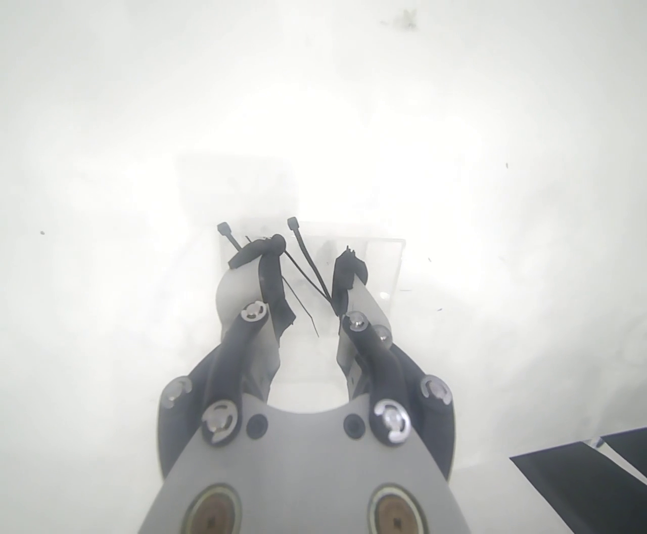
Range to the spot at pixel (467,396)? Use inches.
8.8 in
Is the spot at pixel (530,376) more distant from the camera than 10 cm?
yes
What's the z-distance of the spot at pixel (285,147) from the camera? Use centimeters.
13.3 cm
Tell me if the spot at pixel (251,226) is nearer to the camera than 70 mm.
no
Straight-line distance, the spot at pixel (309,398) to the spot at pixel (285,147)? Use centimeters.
20.1 cm
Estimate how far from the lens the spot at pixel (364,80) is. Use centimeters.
12.6 cm
